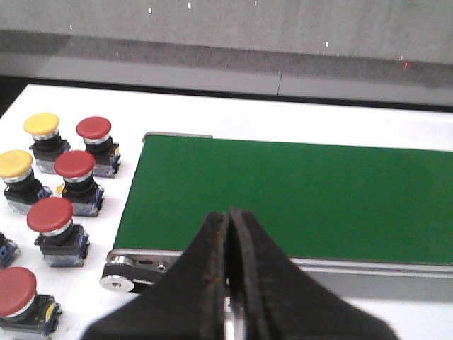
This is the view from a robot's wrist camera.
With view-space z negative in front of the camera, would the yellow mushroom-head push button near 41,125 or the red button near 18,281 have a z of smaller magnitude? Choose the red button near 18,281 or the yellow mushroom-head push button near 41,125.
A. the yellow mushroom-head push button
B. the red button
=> B.
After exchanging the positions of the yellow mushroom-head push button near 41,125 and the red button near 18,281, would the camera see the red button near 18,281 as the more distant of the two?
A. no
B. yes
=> B.
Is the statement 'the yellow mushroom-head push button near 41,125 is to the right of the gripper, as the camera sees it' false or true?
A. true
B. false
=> B.
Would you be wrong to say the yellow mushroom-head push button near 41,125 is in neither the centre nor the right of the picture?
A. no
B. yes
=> A.
